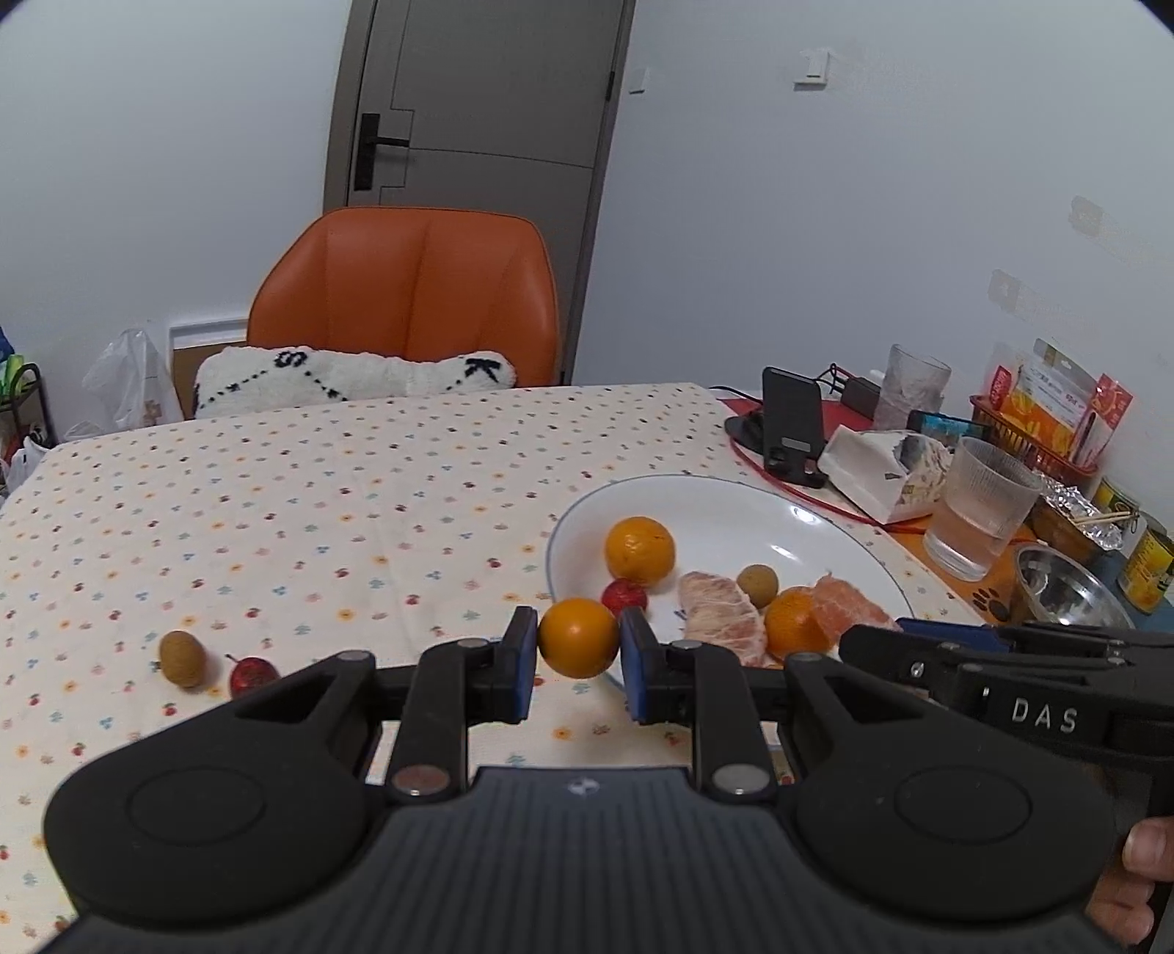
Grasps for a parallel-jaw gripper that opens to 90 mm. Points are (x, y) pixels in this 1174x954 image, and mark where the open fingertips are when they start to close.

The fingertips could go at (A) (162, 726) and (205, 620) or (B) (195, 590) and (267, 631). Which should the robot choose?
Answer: A

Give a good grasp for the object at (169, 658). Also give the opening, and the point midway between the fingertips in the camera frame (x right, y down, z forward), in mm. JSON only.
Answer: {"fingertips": [[149, 690], [227, 649]], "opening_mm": 47, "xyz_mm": [-183, 83, 195]}

